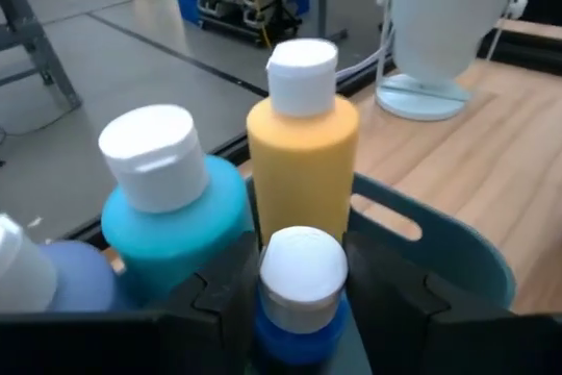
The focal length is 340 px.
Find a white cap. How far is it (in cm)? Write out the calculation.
Pixel: (149, 141)
Edges: (116, 179), (196, 138)
Apparent size = sqrt((196 - 116)^2 + (179 - 138)^2) = 90 px
Real size ≈ 2.5 cm
Distance from the camera = focal length * real size / apparent size = 340 * 2.5 / 90 = 9.4 cm
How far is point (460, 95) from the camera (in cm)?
37.9
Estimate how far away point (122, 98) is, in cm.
227.1
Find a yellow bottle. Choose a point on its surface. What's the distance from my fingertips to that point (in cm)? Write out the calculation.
Where the fingertips would meet: pixel (302, 249), depth ≈ 11.0 cm
Yellow bottle: pixel (302, 121), depth ≈ 13.4 cm
Forward = object depth - fingertip depth = 13.4 - 11.0 = 2.4 cm
Right of the fingertips ≈ 0.2 cm
Down from the fingertips ≈ -4.6 cm
Straight-line distance = sqrt(forward^2 + right^2 + down^2) = sqrt(2.4^2 + 0.2^2 + (-4.6)^2) = 5.2 cm
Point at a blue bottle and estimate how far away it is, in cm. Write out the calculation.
Pixel: (177, 217)
Edges: (105, 235), (205, 156)
Apparent size = sqrt((205 - 105)^2 + (235 - 156)^2) = 127 px
Real size ≈ 3.8 cm
Distance from the camera = focal length * real size / apparent size = 340 * 3.8 / 127 = 10.2 cm
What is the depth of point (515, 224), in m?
0.26
